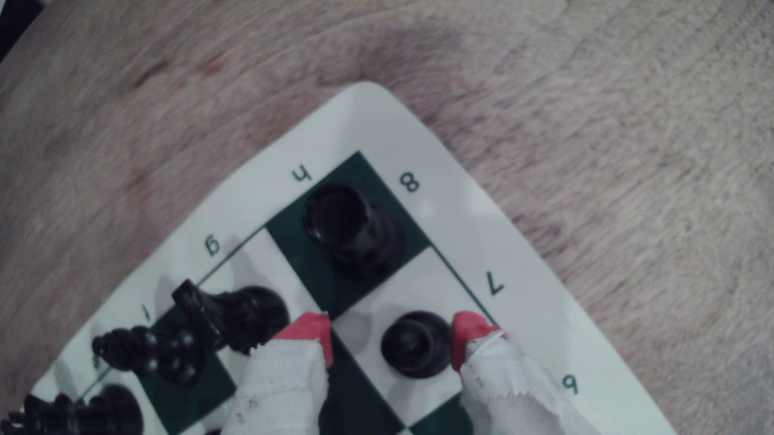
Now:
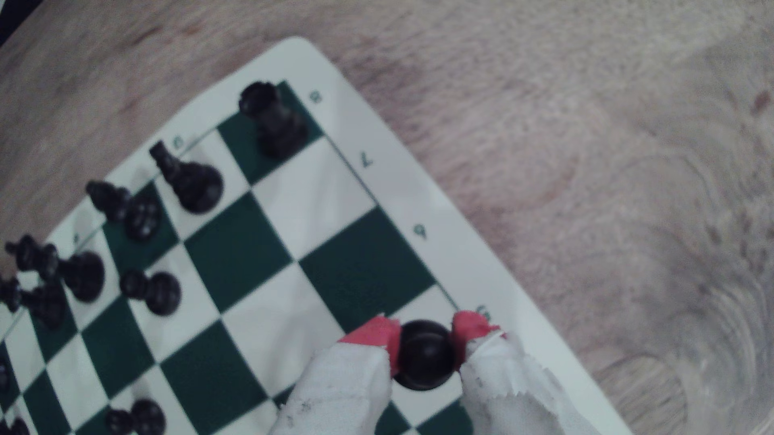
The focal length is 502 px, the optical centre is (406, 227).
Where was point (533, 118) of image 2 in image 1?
[695, 210]
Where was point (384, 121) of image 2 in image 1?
[512, 220]
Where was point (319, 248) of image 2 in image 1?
[434, 409]
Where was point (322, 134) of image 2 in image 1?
[426, 244]
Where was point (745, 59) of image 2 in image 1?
out of view
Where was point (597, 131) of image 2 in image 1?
[757, 223]
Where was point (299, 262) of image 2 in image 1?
[408, 427]
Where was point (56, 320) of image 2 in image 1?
out of view
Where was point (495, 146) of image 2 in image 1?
[656, 255]
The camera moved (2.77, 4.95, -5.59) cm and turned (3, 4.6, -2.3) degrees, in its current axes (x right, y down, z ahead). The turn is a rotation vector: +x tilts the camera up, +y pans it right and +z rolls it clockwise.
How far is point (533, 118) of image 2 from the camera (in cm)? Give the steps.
Match in image 1: (695, 210)
Lens distortion: too large to triangulate
Depth by eye ≈ 19.3 cm
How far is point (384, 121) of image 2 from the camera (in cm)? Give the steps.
Match in image 1: (512, 220)
Lens distortion: small
Without the rotation = (512, 220) rotated by (-3, -4.6, 2.3) degrees = (470, 250)
Disparity in y = 250 - 121 = 129 px
Pixels from centre = 250 - 227 = 23 px
Depth = (focal length * move down - pixels from centre * move ahead) / disparity = (502 * 4.95 - 23 * (-5.59)) / 129 = (2484.9 - (-128.57)) / 129 = 2613.47 / 129 = 20.3 cm
